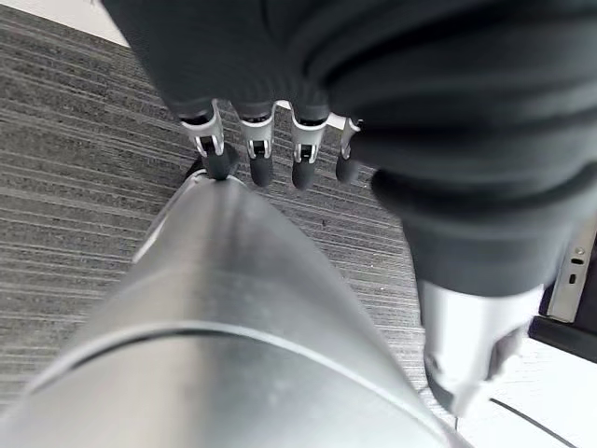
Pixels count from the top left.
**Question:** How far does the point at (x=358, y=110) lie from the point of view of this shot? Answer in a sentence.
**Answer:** The camera sees the point at (x=358, y=110) at a depth of 6.3 cm.

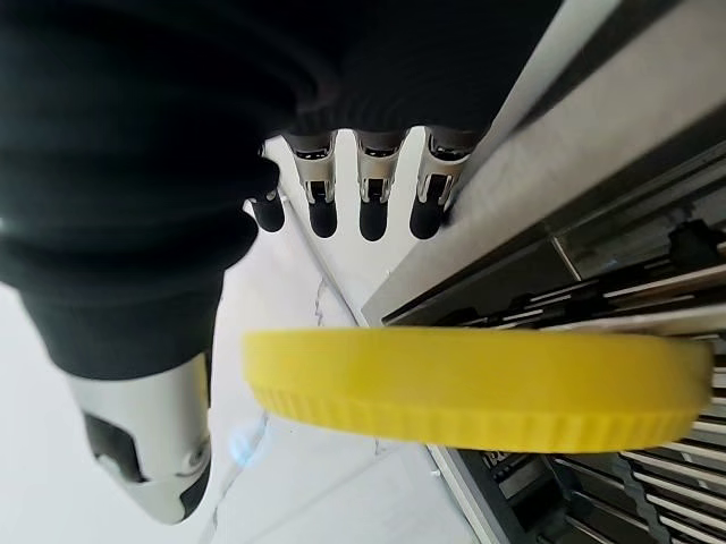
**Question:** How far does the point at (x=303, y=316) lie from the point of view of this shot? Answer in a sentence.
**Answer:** The camera sees the point at (x=303, y=316) at a depth of 49.7 cm.

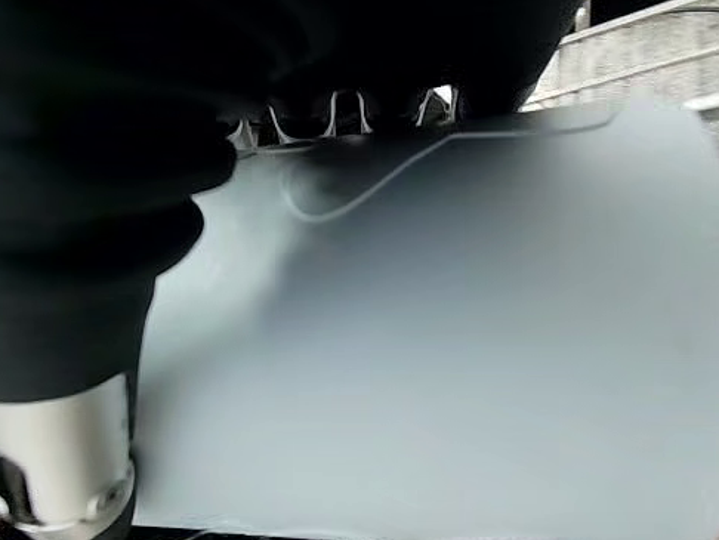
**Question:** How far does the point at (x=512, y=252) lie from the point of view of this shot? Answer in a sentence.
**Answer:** The camera sees the point at (x=512, y=252) at a depth of 8.8 cm.

